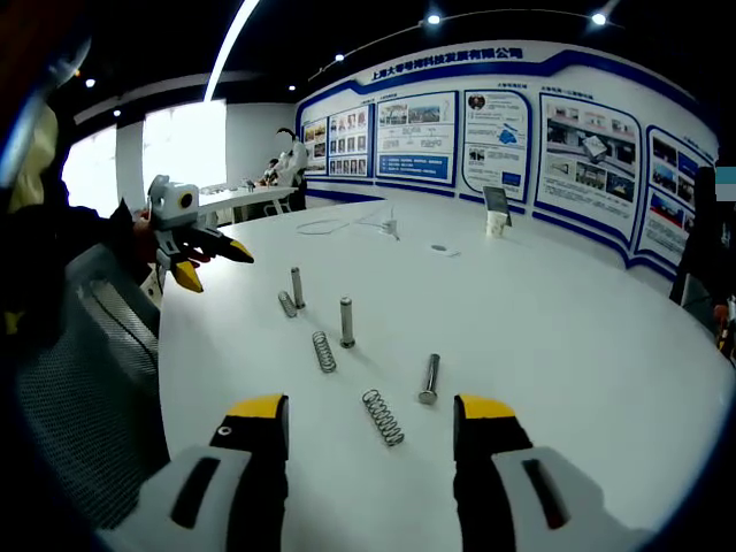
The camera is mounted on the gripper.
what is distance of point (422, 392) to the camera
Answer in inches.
7.5

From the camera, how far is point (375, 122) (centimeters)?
263.9

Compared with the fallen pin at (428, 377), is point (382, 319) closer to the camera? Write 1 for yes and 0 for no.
0

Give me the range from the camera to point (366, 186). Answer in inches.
125.6

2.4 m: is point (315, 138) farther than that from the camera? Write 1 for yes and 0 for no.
1

